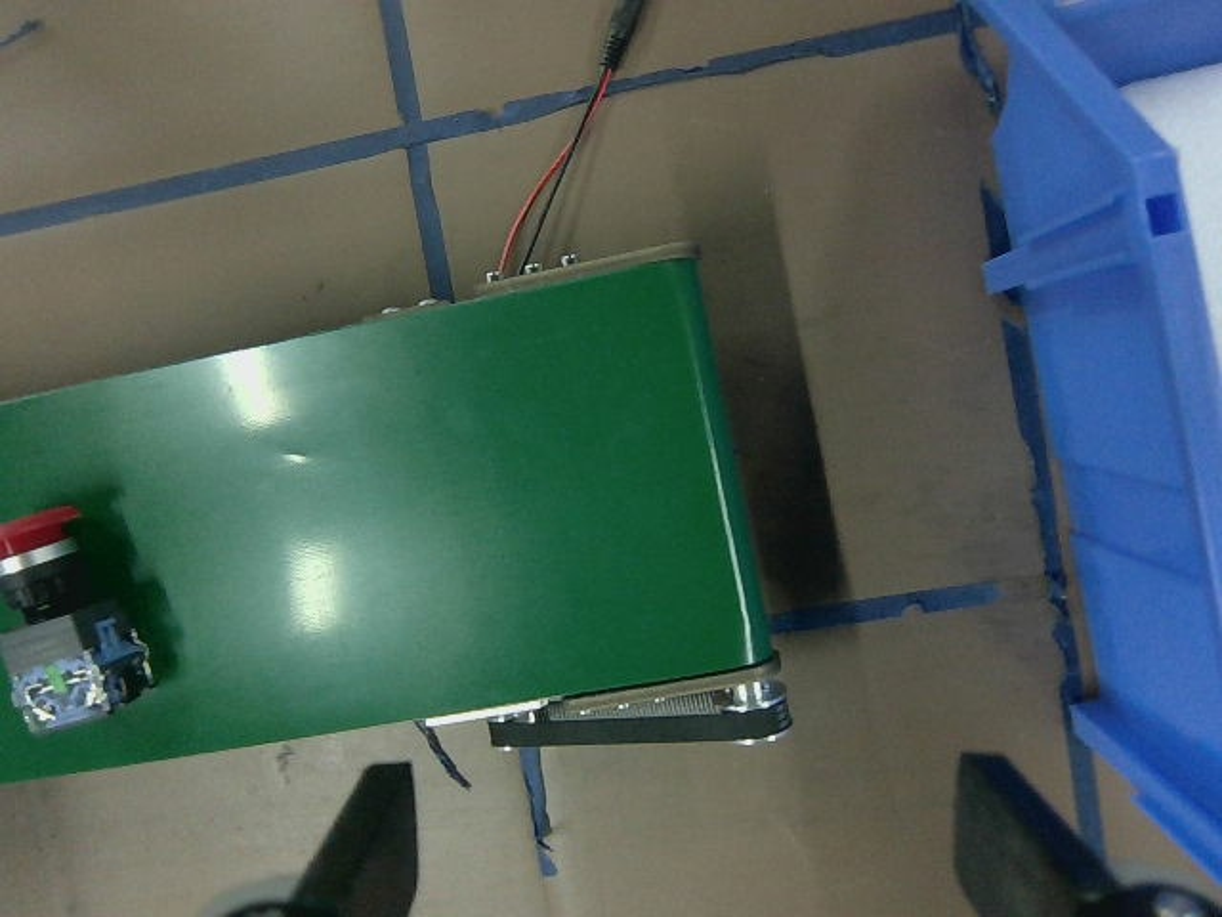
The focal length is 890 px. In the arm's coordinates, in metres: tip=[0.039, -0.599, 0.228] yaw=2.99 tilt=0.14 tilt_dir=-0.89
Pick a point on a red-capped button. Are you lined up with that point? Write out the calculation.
Red-capped button: pixel (41, 530)
Going straight down, the gripper lands at: (697, 610)
Offset right in the picture ≈ -0.243 m
Offset up in the picture ≈ 0.035 m
Picture right, in the arm's axes = (cos(yaw), sin(yaw)) = (cos(2.99), sin(2.99)) = (-0.989, 0.151)
Picture up, in the arm's axes = (-sin(yaw), cos(yaw)) = (-0.151, -0.989)
Move = offset right × picture right + offset up × picture up = -0.243 × (-0.989, 0.151) + 0.035 × (-0.151, -0.989) = (0.235, -0.071) m
Target = tip + move = (0.039, -0.599) + (0.235, -0.071) = (0.274, -0.670) m
Length of the move = √(0.235² + (-0.071)²) = 0.245 m
Lined up (within 0.02 m)? 0.245 ≥ 0.02, so no
